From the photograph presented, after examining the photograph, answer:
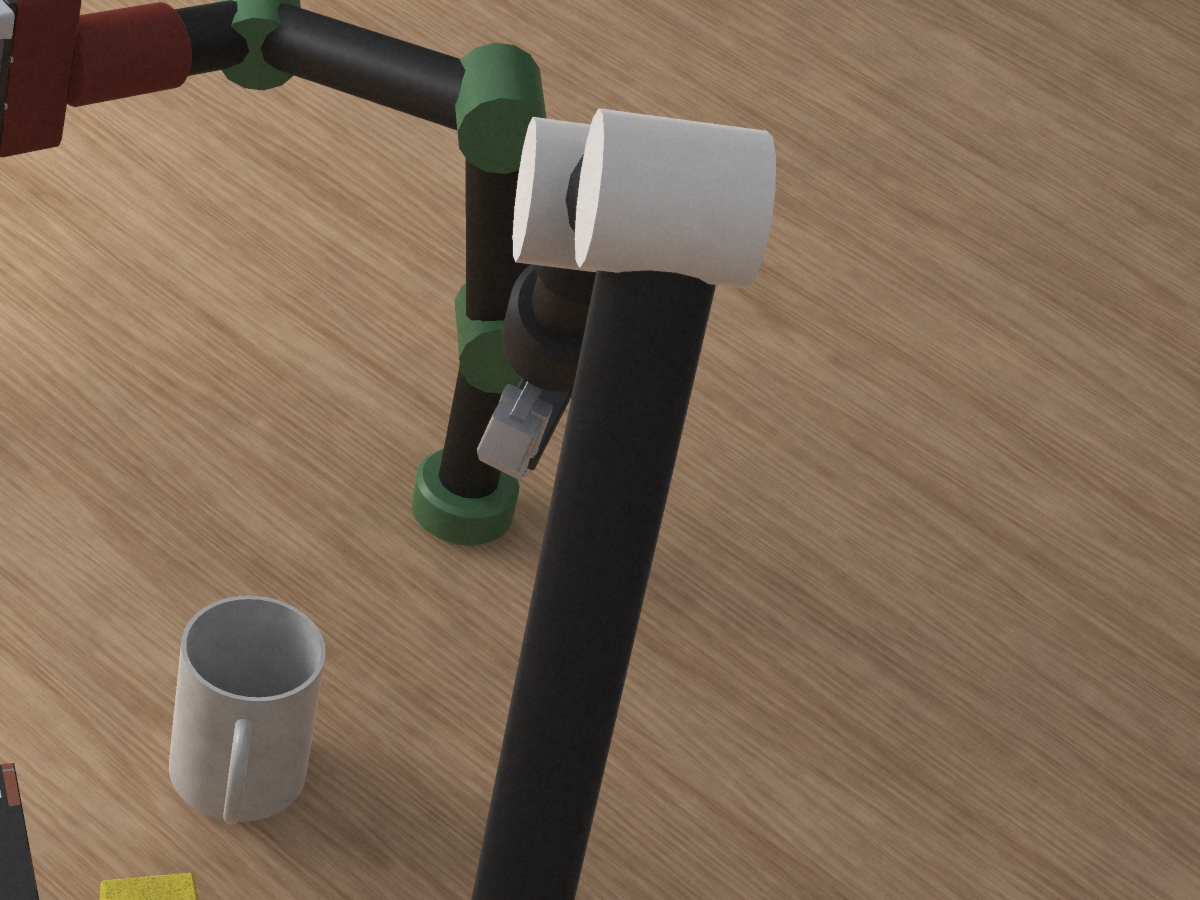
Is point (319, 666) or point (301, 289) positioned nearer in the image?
point (319, 666)

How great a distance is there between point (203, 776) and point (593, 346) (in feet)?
1.755

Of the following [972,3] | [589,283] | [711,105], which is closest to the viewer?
[589,283]

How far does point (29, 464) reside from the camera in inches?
67.34

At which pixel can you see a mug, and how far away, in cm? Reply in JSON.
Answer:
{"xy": [242, 735], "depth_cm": 143.4}

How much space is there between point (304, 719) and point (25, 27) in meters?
0.455

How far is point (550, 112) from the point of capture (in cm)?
216.3

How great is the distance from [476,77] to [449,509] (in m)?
0.343

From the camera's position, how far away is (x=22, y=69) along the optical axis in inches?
58.87

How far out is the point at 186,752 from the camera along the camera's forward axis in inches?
58.56

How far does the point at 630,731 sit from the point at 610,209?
0.675 metres

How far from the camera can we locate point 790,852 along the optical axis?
157.4 cm

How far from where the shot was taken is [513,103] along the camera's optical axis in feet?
4.864

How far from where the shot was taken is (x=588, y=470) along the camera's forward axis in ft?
3.623

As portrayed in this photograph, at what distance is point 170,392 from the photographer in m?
1.794

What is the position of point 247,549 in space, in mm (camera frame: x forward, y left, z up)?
(1688, 246, -69)

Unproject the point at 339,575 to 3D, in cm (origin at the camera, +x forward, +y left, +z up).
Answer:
(168.6, 18.2, -8.7)

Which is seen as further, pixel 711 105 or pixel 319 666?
pixel 711 105
